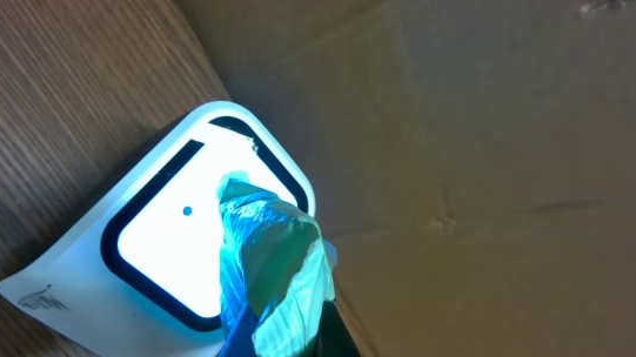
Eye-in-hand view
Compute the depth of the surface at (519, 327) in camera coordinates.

27 centimeters

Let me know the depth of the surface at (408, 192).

27 centimeters

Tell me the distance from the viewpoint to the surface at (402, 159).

26 centimeters

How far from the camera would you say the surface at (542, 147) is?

21 centimeters

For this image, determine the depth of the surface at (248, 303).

9 centimeters

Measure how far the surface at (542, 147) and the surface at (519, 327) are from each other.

14 centimeters

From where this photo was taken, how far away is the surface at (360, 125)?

26 centimeters

